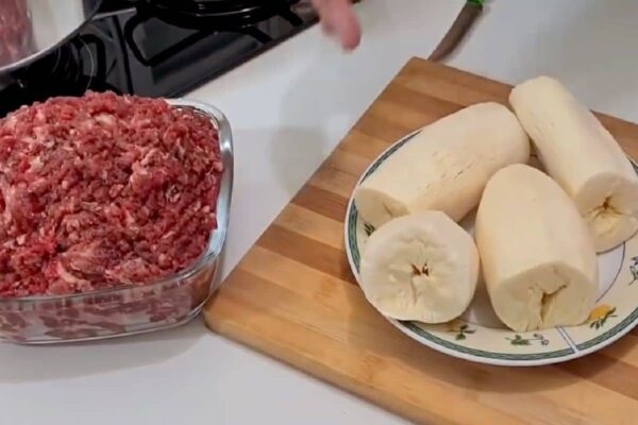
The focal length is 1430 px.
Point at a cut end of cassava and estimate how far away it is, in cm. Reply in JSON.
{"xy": [420, 268], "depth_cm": 90.0}
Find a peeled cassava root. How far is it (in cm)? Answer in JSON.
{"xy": [443, 166], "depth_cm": 96.0}
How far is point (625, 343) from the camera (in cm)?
92.7
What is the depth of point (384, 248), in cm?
89.8
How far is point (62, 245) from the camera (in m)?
0.909
